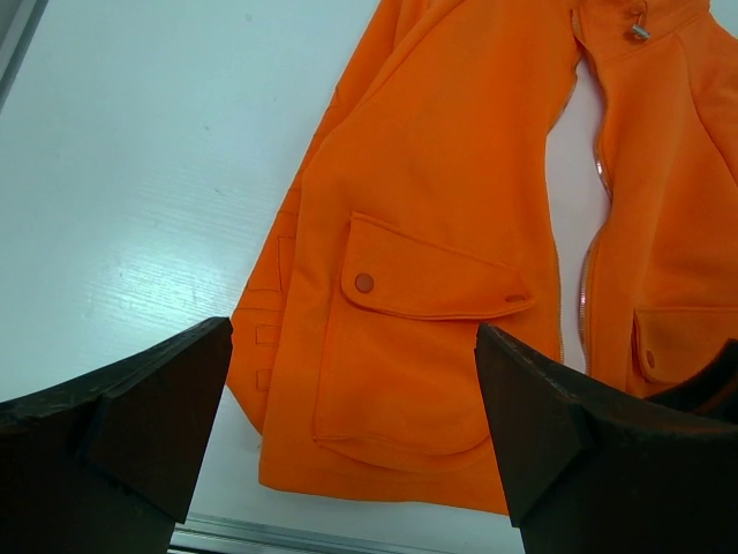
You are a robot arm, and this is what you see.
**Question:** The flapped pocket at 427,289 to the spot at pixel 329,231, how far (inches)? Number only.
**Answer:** 3.6

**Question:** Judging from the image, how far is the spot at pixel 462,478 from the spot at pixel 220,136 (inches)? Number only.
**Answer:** 13.6

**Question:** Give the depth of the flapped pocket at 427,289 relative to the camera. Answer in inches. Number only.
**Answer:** 14.5

